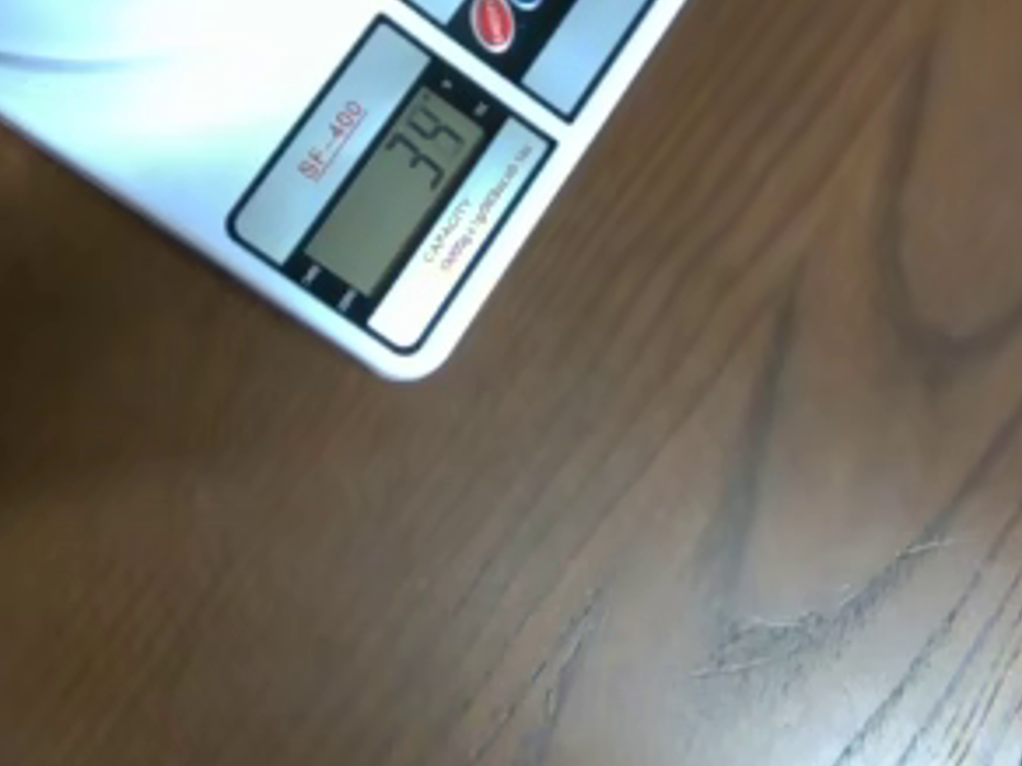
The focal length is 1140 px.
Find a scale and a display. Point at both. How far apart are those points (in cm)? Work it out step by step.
Scale: pixel (330, 85), depth ≈ 27.7 cm
Display: pixel (414, 166), depth ≈ 28.1 cm
Gap in the image plane ≈ 2.8 cm
Depth gap = 28.1 − 27.7 = 0.4 cm
Total distance = √(gap in the image plane² + depth gap²) = √(2.8² + 0.4²) = 2.8 cm
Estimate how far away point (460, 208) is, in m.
0.28
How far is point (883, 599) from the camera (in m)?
0.30
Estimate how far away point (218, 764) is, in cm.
26.8
